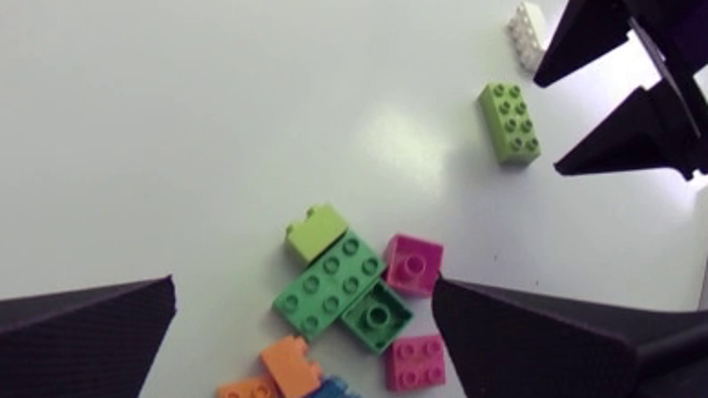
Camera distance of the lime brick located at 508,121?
0.294 m

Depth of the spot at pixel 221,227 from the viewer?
0.250 m

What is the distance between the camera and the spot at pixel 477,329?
0.096 m

